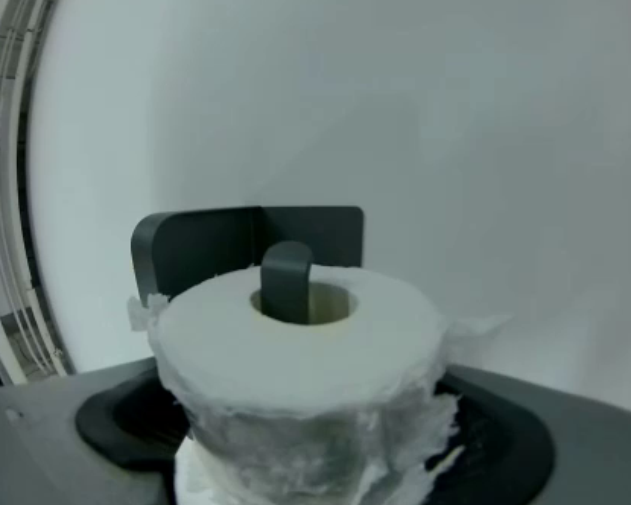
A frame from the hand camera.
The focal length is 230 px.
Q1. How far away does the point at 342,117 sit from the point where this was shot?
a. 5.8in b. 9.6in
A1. a

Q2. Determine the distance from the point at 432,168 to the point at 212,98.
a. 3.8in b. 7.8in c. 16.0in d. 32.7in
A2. b

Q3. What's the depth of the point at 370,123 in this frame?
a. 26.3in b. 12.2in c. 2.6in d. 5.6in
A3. d

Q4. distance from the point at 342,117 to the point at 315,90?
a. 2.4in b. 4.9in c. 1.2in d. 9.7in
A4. c

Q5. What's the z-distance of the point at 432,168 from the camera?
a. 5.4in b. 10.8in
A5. a

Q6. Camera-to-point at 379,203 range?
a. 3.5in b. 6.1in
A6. b

